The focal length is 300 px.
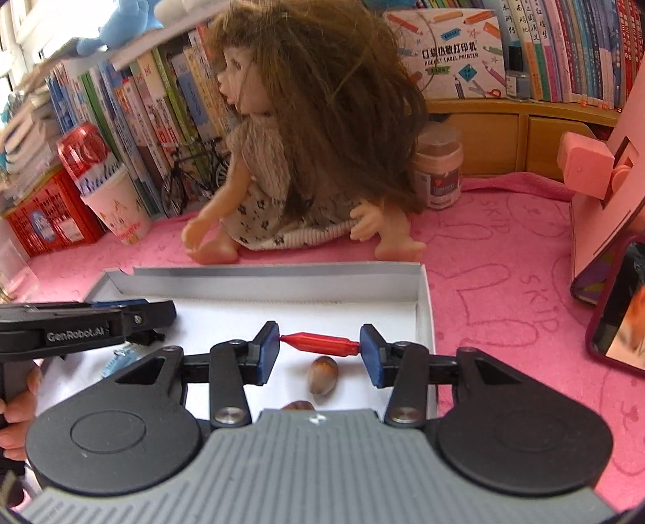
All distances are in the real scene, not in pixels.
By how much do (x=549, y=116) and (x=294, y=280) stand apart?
308 mm

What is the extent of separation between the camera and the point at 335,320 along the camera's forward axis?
195 millimetres

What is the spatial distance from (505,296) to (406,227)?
9.2 cm

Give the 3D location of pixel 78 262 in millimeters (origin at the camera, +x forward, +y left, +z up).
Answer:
(378, 398, -9)

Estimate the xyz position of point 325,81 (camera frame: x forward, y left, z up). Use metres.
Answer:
(0.159, -0.004, 0.106)

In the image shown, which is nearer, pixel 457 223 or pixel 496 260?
pixel 496 260

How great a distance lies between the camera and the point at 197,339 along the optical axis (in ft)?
0.677

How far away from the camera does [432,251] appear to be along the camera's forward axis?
0.229 meters

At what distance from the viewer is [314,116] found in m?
0.176

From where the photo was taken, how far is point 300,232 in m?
0.255

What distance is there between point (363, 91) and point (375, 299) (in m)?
0.134

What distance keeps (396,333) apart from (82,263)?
1.535 feet

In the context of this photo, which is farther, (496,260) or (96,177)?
(96,177)

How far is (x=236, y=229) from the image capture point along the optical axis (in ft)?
0.915

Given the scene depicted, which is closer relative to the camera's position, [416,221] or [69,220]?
[416,221]

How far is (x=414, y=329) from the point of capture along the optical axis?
0.176 m

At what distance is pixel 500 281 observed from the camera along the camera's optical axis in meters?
0.188

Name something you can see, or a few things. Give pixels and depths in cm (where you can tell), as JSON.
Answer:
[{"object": "pink stand", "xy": [597, 194]}, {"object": "brown nut", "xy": [323, 375], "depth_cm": 15.4}]
